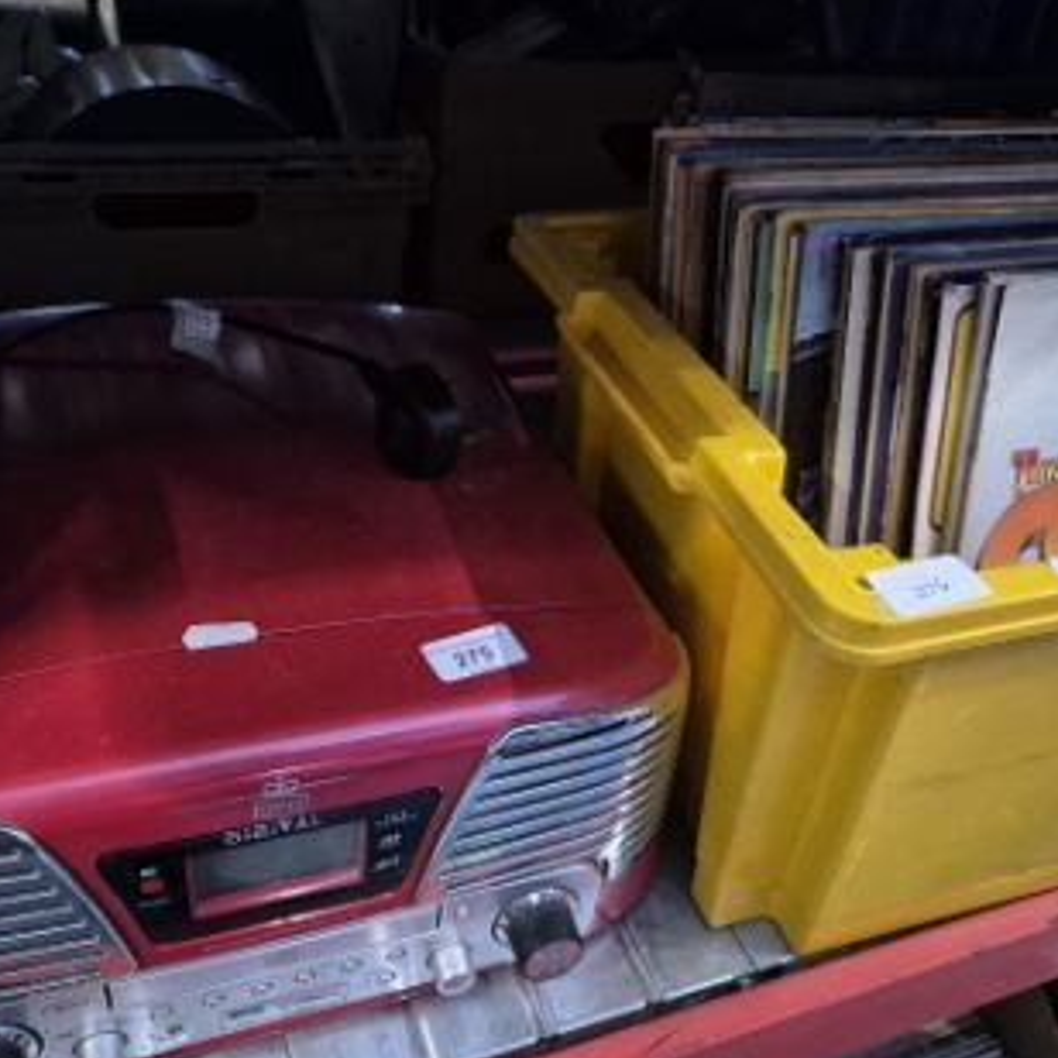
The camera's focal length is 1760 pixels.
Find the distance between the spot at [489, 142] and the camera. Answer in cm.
117.3
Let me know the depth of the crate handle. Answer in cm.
104.5
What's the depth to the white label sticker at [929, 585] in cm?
67.0
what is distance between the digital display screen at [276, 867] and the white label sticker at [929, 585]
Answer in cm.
27.9
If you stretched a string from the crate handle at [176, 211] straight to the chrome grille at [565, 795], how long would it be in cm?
48.8
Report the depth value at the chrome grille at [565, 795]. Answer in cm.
73.4
